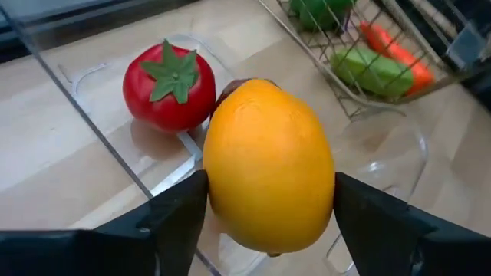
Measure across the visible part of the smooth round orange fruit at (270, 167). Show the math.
Physical span: about 5.3 cm
Endpoints: (203, 167), (334, 167)
Apparent span = 334 - 203 = 131 px
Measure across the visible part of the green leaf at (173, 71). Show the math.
Physical span: about 3.6 cm
Endpoints: (144, 69), (197, 73)
Apparent span = sqrt((197 - 144)^2 + (73 - 69)^2) = 53 px
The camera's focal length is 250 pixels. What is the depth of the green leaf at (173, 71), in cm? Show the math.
Distance = focal length * physical span / apparent span = 250 * 3.6 / 53 = 17.0 cm
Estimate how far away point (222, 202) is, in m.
0.097
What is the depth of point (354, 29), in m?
0.400
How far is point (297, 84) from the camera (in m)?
0.308
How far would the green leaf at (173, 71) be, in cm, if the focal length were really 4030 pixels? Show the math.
Distance = focal length * physical span / apparent span = 4030 * 3.6 / 53 = 273.7 cm
